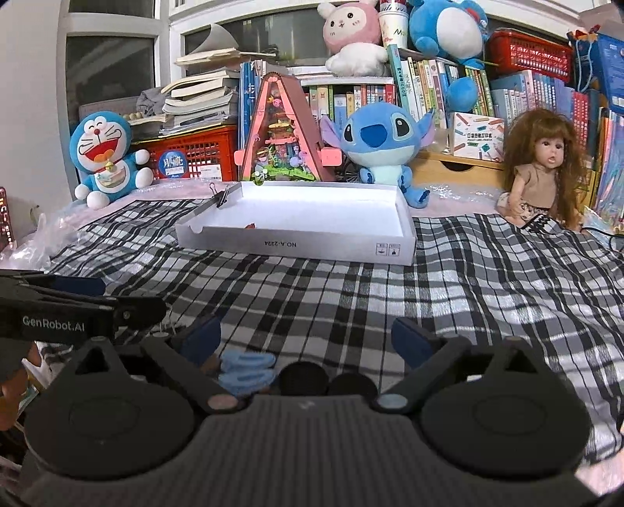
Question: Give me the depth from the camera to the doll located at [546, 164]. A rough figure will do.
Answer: 15 inches.

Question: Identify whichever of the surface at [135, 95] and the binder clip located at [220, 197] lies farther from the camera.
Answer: My answer is the surface at [135, 95].

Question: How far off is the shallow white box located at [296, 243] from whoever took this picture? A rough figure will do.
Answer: I'd say 13 inches.

